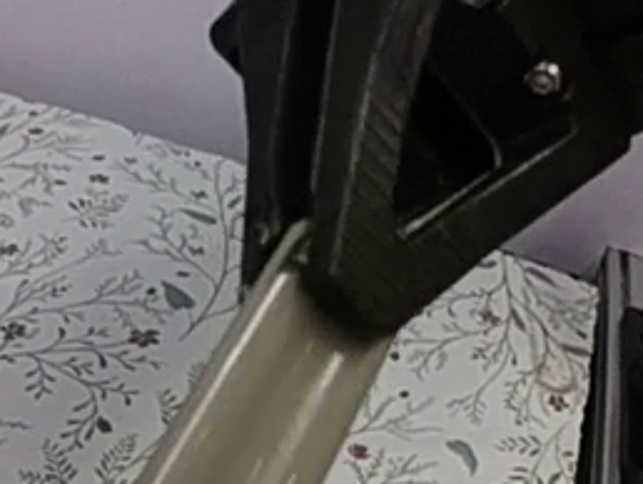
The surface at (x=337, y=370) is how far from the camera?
11.6 cm

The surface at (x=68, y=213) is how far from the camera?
59.2 cm

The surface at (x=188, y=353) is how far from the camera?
47.7 cm

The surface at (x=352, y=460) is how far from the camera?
42.4 cm

